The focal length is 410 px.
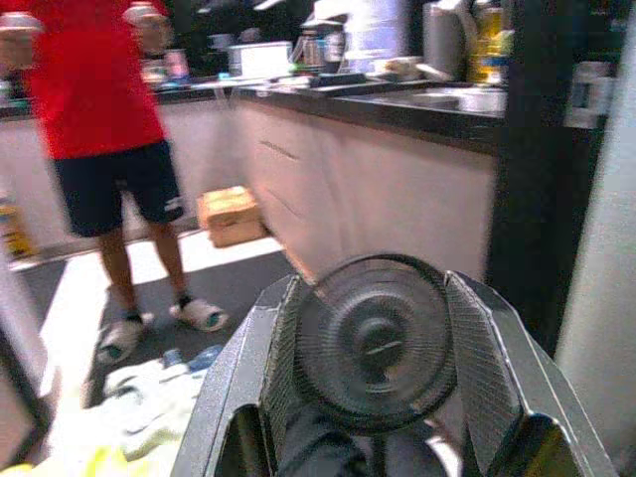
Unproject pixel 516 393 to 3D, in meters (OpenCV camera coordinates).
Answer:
(0.033, 0.026, 0.068)

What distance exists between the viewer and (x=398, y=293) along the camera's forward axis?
748mm

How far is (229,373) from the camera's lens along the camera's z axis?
0.242 ft

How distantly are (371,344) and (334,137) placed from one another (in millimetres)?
688

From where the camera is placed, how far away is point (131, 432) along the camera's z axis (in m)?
0.389

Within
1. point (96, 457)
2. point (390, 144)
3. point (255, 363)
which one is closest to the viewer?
point (255, 363)

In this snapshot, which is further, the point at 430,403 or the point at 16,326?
the point at 16,326

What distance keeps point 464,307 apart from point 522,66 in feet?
1.751

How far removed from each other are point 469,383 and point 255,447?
0.046 m

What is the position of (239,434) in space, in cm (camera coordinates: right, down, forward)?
(-1.3, 3.2, 6.7)

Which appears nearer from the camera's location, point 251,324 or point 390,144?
point 251,324

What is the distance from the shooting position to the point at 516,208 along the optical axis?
57.7 centimetres

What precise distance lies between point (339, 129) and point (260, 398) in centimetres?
115.5

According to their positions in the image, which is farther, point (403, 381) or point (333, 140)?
point (333, 140)

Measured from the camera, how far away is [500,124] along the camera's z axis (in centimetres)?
57.9

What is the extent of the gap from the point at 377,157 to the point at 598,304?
597 millimetres

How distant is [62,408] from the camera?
1.196 metres

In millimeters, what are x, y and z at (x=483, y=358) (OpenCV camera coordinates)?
(32, 24, 80)

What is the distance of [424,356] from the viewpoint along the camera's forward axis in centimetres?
76.9

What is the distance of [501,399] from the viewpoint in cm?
7.1

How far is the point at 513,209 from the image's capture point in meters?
0.581

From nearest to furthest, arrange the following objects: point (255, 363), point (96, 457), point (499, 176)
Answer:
point (255, 363) < point (96, 457) < point (499, 176)

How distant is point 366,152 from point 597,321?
65.7 centimetres
